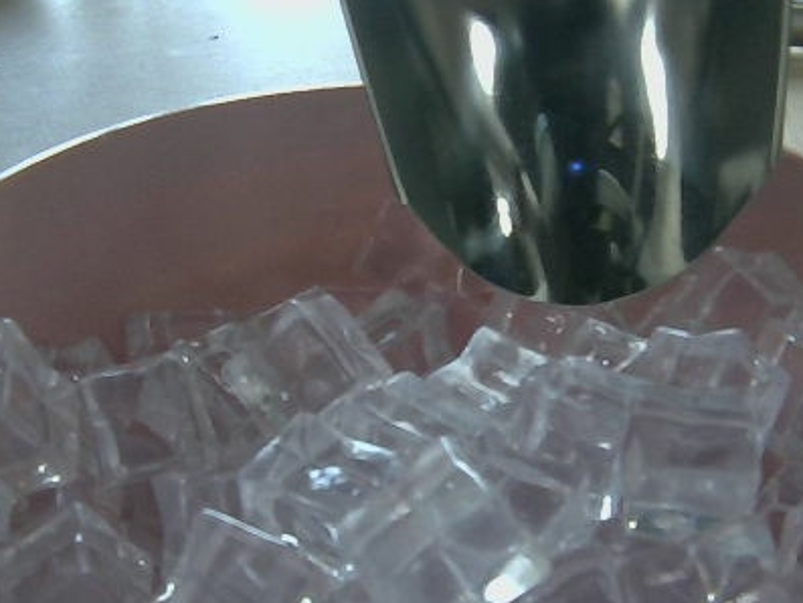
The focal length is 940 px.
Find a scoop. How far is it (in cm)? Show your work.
Pixel: (567, 27)
Endpoints: (365, 83), (783, 83)
Size in the image = 783 - 365 = 418 px
Real size ≈ 8.2 cm
Depth = focal length * real size / size in the image = 940 * 8.2 / 418 = 18.4 cm
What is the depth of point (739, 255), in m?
0.222
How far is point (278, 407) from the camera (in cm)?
20.6
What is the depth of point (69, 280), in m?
0.213
